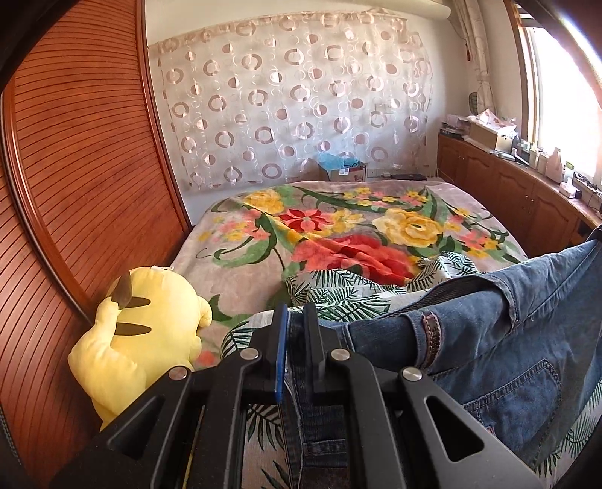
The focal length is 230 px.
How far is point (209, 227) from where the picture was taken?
91.9cm

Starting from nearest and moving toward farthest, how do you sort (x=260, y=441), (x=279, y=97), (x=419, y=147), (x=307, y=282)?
(x=260, y=441)
(x=307, y=282)
(x=279, y=97)
(x=419, y=147)

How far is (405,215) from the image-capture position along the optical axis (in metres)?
0.936

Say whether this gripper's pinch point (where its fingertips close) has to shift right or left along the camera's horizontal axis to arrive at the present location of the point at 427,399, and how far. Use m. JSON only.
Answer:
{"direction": "right", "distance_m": 0.040}

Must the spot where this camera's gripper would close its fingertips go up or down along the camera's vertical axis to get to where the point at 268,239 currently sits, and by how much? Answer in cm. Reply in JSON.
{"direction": "up", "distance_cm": 8.5}

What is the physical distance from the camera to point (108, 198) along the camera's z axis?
503 millimetres

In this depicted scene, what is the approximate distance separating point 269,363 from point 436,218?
105.5 cm

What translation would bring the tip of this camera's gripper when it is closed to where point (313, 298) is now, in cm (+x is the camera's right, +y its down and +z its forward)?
(4.4, 6.9, 41.1)

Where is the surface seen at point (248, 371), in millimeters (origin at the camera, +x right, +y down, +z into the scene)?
(-16, 39, 69)

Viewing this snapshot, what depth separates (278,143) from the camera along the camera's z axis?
64.60 inches

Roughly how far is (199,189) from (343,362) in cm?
202.2

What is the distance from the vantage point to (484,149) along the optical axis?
44.74 inches

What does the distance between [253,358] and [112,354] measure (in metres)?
0.364

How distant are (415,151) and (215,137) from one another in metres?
1.638

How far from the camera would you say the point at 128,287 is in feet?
1.192

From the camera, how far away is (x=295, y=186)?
1183 millimetres

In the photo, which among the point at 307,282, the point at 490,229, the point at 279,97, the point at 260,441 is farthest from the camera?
the point at 279,97

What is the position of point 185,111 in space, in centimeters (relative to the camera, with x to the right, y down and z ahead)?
(-84.7, -109.9, 141.8)

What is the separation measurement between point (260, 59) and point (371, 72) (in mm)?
826

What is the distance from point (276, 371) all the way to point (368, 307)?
0.758ft

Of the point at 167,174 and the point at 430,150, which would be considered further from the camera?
the point at 430,150

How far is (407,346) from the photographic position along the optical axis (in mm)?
120

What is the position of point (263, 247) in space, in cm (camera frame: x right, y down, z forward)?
(-10.5, -2.0, 77.5)

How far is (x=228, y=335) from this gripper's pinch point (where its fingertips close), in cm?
17.7

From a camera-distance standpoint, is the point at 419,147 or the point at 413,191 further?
the point at 419,147

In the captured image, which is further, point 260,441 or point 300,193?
point 300,193

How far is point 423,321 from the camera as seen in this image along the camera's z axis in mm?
127
